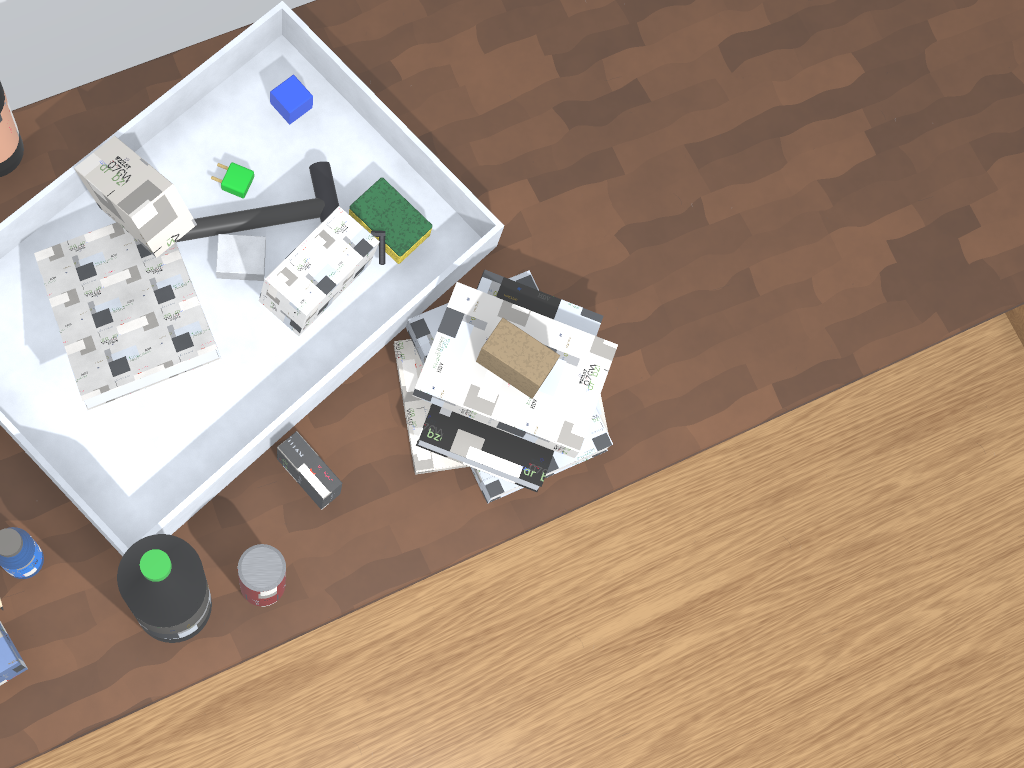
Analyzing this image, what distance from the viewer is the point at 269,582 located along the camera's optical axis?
1.830 metres

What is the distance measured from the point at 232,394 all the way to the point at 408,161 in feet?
1.233

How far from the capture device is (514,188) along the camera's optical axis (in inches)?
84.05

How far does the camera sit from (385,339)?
6.654 feet

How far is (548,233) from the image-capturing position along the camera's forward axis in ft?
6.972

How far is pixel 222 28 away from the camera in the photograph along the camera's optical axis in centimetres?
268.2

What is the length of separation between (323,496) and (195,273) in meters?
0.338

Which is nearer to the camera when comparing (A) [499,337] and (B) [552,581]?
(A) [499,337]

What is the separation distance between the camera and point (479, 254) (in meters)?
2.063

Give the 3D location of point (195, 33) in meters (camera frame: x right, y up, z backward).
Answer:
(-0.507, 0.561, -2.656)

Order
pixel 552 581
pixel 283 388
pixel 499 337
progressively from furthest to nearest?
pixel 552 581 → pixel 283 388 → pixel 499 337

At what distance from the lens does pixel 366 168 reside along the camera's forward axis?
6.926 feet

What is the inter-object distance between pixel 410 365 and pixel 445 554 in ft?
0.775

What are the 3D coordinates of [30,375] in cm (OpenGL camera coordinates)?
(-57.6, 1.0, -198.4)

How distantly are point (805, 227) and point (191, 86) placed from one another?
80.7cm

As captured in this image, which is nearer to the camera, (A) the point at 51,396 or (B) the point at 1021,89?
(A) the point at 51,396

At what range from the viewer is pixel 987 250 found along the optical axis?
86.77 inches
